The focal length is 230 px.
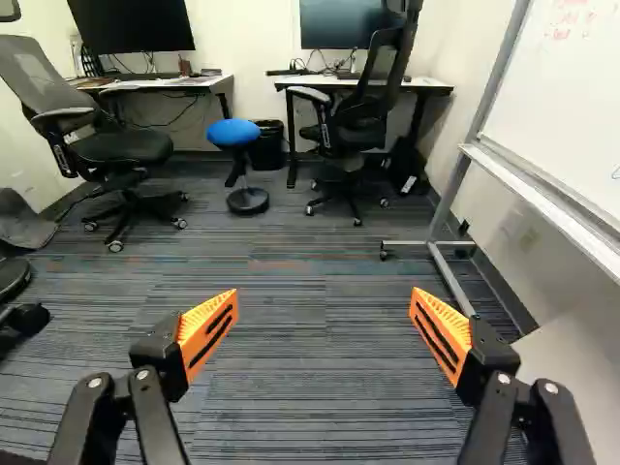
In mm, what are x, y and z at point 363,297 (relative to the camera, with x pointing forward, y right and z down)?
(1184, 232, 285)

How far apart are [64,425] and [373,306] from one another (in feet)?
3.779

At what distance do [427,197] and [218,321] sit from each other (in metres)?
2.093

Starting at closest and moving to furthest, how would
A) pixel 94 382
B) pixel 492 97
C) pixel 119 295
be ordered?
pixel 94 382
pixel 492 97
pixel 119 295

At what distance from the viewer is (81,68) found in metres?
1.779

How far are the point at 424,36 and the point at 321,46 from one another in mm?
885

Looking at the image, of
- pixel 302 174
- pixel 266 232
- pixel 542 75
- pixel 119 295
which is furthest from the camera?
pixel 302 174

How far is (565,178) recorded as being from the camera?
23.46 inches

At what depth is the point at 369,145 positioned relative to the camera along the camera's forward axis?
4.705 ft

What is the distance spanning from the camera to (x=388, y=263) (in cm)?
137.3

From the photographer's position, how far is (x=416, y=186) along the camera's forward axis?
1.947 meters

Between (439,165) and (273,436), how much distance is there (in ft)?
6.415

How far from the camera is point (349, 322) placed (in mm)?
1081

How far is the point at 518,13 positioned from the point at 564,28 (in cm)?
21.2

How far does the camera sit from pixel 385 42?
1.043 m

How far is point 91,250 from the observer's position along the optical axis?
140.6 cm

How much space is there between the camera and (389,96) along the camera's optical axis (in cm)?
124.0

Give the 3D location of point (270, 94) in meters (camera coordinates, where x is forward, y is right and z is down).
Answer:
(2.071, -0.430, -1.332)

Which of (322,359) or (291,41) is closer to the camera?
(322,359)

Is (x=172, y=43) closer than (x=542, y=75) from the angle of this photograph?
No

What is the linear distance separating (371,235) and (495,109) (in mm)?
892

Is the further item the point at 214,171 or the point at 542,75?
the point at 214,171

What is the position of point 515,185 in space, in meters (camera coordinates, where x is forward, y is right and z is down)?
(0.703, 0.608, -0.175)
